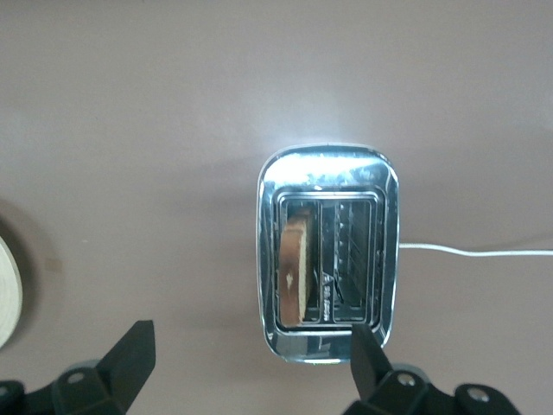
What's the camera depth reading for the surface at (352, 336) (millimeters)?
The depth is 157mm.
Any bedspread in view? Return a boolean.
False
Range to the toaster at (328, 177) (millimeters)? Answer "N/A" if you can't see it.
347mm or so.
